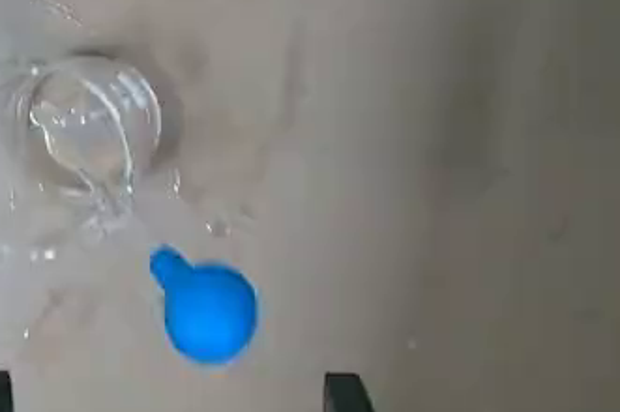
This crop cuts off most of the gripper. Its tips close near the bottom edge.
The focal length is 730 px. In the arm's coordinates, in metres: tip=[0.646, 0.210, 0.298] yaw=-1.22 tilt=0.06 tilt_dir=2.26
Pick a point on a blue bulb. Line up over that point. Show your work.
Blue bulb: pixel (212, 306)
Going straight down, the gripper lands at: (226, 166)
Gap right in the image ≈ 0.003 m
Gap up in the image ≈ -0.014 m
Image right, in the arm's axes = (cos(yaw), sin(yaw)) = (cos(-1.22), sin(-1.22)) = (0.344, -0.939)
Image up, in the arm's axes = (-sin(yaw), cos(yaw)) = (0.939, 0.344)
Move = gap right · image right + gap up · image up = 0.003 · (0.344, -0.939) + (-0.014) · (0.939, 0.344) = (-0.012, -0.008) m
New position = tip + move = (0.646, 0.210) + (-0.012, -0.008) = (0.634, 0.202) m
Distance to move = √((-0.012)² + (-0.008)²) = 0.014 m
Lined up to begin with (within 0.02 m)? 0.014 < 0.02, so yes
